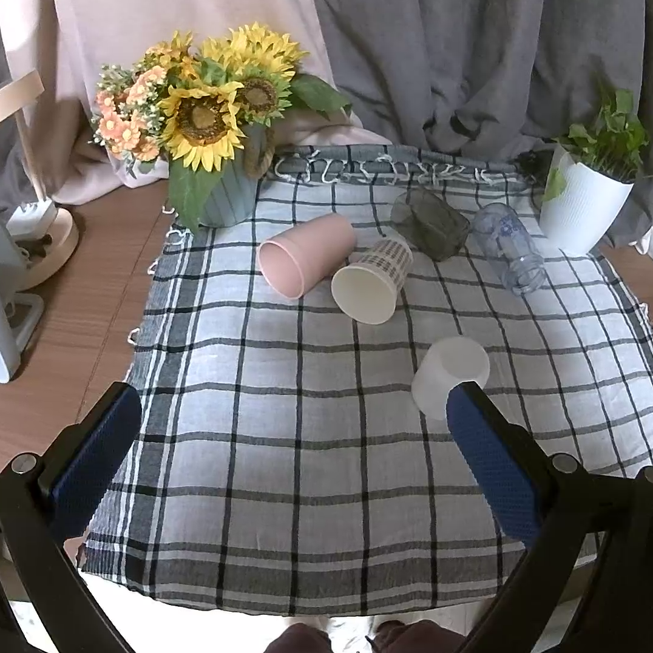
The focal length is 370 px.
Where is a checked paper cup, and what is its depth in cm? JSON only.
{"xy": [372, 278], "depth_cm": 36.9}
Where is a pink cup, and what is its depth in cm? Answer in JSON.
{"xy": [306, 254], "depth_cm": 39.6}
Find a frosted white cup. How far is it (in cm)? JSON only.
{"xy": [450, 374], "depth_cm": 28.9}
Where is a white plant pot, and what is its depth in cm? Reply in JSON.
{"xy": [584, 207], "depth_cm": 40.9}
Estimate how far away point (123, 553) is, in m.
0.23
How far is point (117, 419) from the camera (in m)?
0.09
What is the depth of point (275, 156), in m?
0.60
